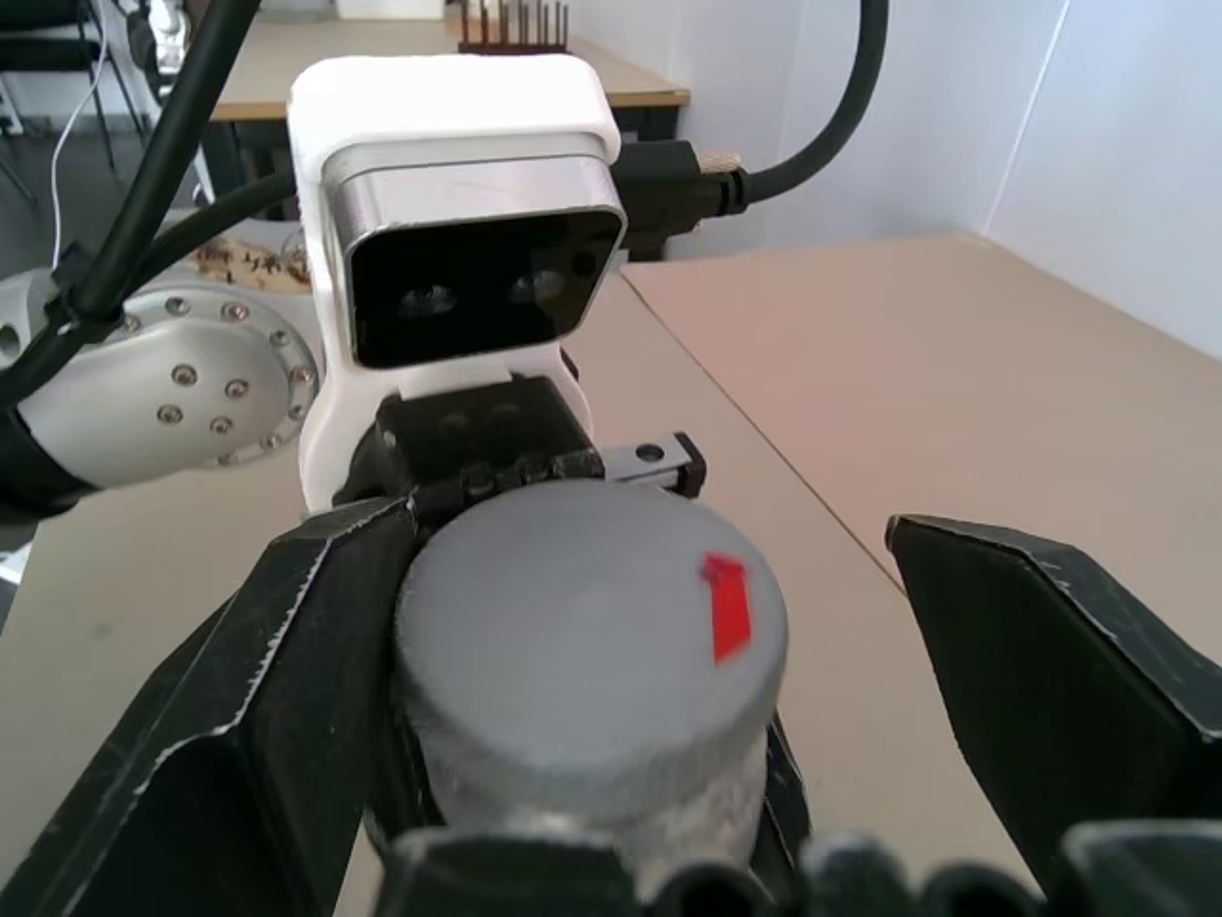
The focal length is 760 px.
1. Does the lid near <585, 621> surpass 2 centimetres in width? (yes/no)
yes
